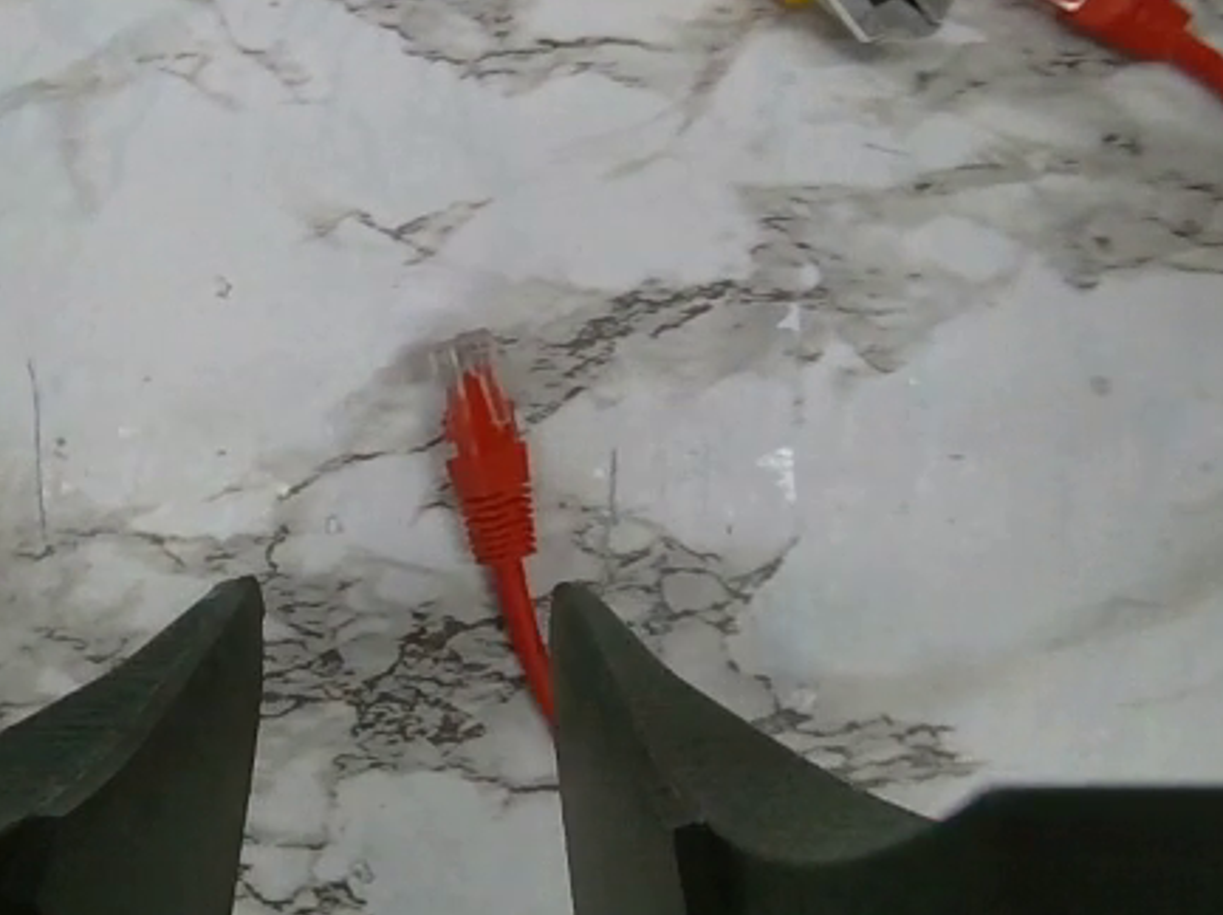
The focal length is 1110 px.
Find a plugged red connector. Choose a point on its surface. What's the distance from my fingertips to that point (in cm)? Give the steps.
Where the fingertips would meet: pixel (405, 609), depth ~ 14.9 cm
Plugged red connector: pixel (487, 467), depth ~ 20.3 cm
Ahead = object depth - fingertip depth = 20.3 - 14.9 = 5.4 cm
Right of the fingertips ~ 1.3 cm
Down from the fingertips ~ -1.9 cm
Total distance = sqrt(ahead**2 + right**2 + down**2) = sqrt(5.4**2 + 1.3**2 + (-1.9)**2) = 5.9 cm
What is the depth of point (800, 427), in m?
0.22
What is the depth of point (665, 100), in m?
0.22
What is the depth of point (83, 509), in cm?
21.0
